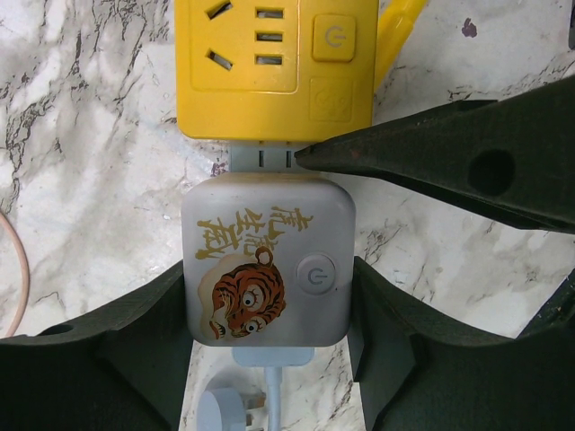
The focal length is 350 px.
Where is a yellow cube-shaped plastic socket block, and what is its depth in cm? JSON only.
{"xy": [270, 69], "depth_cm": 10.2}
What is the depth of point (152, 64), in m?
0.18
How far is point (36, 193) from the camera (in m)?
0.19
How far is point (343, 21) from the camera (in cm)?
9.9
